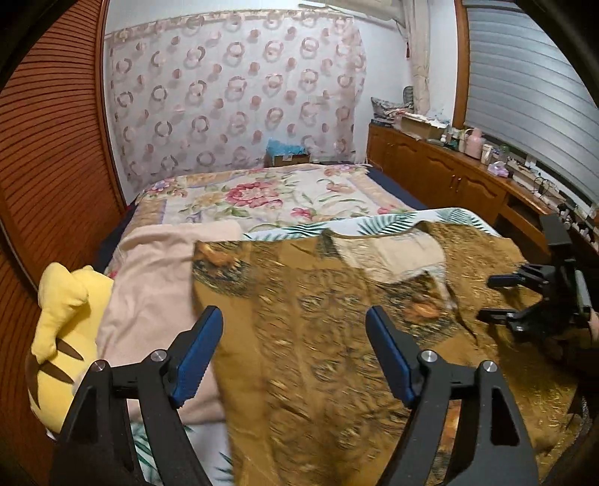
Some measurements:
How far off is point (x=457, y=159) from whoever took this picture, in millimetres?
1167
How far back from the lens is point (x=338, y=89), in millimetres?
1640
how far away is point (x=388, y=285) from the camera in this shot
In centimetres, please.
25.5
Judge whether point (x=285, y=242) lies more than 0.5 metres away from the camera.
No
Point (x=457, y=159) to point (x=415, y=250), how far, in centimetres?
139.1
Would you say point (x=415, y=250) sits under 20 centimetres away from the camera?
No
